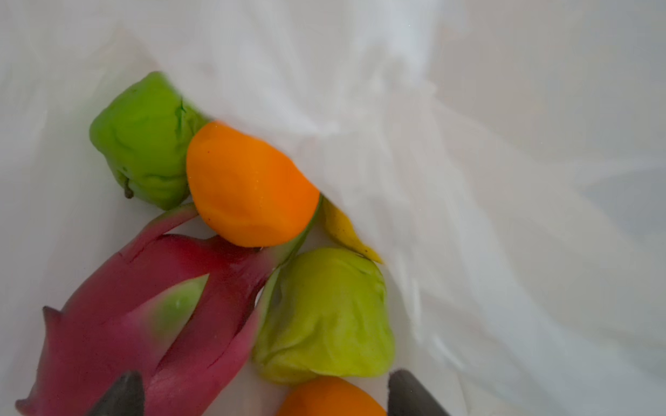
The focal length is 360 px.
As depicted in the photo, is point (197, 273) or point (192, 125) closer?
point (197, 273)

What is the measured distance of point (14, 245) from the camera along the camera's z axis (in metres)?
0.187

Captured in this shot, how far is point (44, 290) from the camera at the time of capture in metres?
0.190

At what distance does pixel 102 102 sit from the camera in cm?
21.8

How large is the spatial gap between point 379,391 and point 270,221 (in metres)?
0.128

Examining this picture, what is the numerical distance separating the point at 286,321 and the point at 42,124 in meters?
0.194

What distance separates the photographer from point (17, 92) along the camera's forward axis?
0.198 metres

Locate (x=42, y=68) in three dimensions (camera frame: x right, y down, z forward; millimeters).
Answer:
(-193, -86, 205)

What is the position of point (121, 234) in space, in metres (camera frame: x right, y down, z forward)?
(-0.135, 0.016, 0.211)

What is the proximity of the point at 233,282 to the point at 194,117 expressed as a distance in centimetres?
8.5

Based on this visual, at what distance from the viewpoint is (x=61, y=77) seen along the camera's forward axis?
0.210m

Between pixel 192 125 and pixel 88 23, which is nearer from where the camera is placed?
pixel 192 125

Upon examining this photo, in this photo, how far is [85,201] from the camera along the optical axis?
8.09 inches

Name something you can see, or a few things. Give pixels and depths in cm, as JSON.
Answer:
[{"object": "magenta dragon fruit", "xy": [135, 320], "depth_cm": 13.7}]

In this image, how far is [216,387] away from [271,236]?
0.233ft

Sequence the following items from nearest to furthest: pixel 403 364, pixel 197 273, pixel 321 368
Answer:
pixel 197 273
pixel 321 368
pixel 403 364

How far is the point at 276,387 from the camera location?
229mm

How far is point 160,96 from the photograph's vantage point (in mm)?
178
